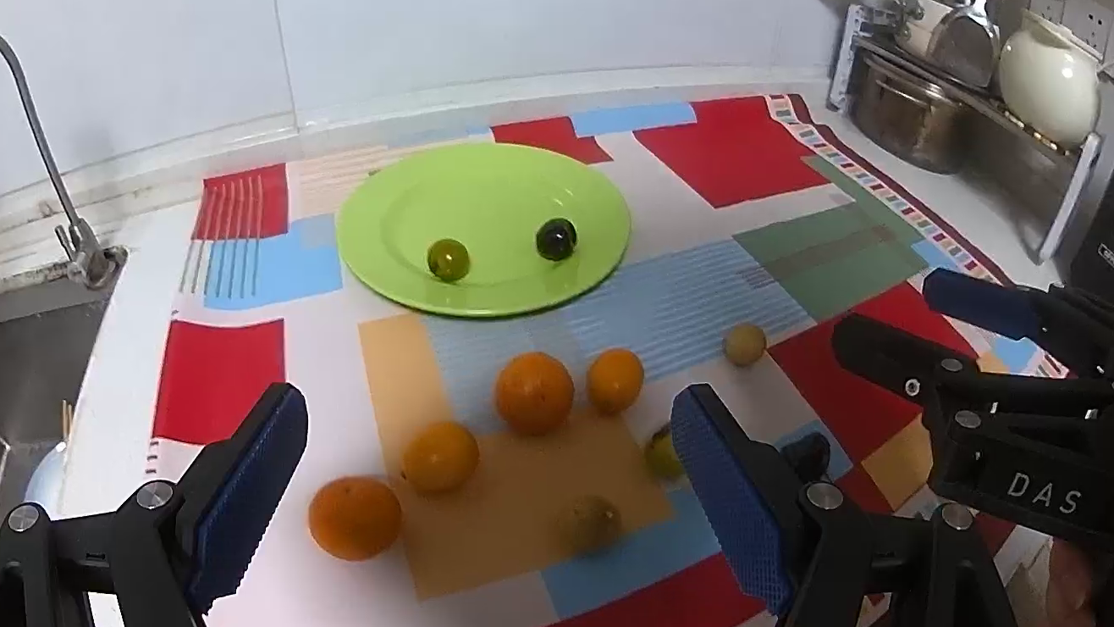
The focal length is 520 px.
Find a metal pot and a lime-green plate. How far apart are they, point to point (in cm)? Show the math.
Metal pot: pixel (901, 111), depth ≈ 48.8 cm
Lime-green plate: pixel (483, 196), depth ≈ 42.9 cm
Difference across the image ≈ 54.3 cm
Depth difference = 48.8 − 42.9 = 5.9 cm
Distance = √(difference across the image² + depth difference²) = √(54.3² + 5.9²) = 54.6 cm
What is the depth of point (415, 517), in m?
0.221
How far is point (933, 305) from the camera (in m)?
0.155
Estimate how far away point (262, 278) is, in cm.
36.1
